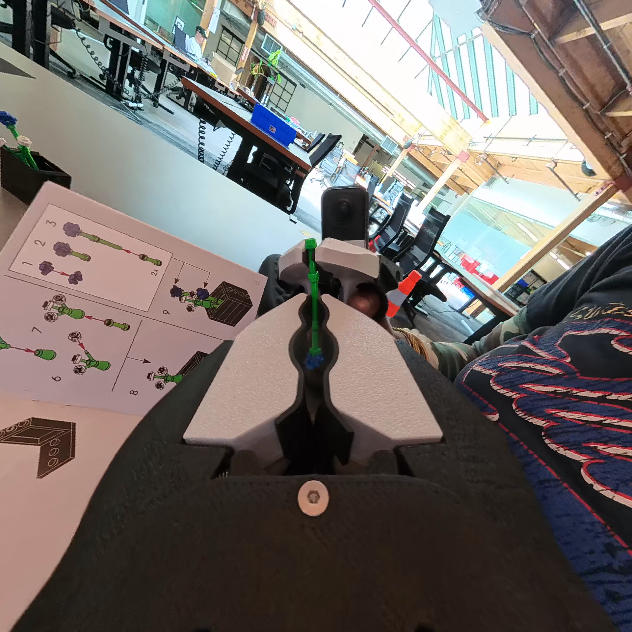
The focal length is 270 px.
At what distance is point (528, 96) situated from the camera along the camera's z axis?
4.328 meters

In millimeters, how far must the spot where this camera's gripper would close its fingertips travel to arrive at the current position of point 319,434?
107

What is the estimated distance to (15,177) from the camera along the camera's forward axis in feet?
0.686

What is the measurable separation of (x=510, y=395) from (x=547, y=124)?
634.1 centimetres

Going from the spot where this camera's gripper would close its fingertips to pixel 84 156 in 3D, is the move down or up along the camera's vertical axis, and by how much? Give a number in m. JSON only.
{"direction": "up", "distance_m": 0.187}

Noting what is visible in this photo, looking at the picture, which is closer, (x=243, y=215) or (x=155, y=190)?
(x=155, y=190)

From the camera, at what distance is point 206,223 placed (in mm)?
373

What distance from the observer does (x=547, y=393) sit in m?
0.194

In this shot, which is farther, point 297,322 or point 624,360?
point 624,360

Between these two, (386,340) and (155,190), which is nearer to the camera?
(386,340)

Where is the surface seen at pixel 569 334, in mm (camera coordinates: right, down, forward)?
(208, 15, 218)

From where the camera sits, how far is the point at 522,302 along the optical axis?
4.558m

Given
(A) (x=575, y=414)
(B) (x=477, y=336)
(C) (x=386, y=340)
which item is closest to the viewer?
(C) (x=386, y=340)

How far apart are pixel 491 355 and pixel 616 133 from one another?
552.1 centimetres

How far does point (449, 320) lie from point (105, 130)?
4.126m

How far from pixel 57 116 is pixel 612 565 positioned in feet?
2.244

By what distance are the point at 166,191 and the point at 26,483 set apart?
384 millimetres

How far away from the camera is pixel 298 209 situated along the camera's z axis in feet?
12.956

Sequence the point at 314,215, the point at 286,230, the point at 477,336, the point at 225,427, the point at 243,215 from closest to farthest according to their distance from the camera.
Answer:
the point at 225,427
the point at 243,215
the point at 286,230
the point at 477,336
the point at 314,215

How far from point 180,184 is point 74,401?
0.405m

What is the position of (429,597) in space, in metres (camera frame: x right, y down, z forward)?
(0.016, 0.041, 0.038)

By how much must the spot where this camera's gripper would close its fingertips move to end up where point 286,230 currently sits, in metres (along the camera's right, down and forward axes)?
(-0.061, -0.169, 0.410)

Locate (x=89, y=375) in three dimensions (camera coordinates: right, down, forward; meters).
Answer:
(-0.114, 0.030, 0.133)

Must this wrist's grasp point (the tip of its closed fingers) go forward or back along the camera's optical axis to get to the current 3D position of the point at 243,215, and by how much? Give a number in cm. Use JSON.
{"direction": "forward", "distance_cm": 33.5}

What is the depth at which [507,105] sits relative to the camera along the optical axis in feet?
15.720

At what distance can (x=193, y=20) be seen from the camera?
15.751 feet

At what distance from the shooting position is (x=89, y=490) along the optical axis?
111 mm
